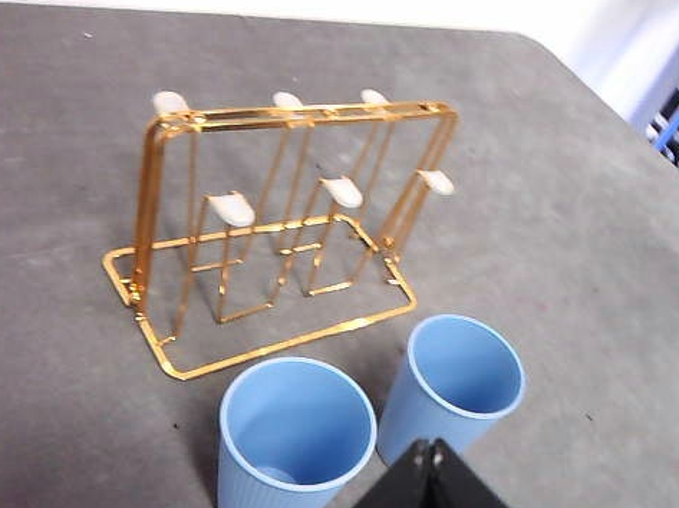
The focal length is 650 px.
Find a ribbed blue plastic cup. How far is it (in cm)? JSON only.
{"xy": [297, 422], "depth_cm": 40.8}
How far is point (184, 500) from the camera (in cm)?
40.8
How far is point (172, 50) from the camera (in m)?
0.702
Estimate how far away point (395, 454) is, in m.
0.464
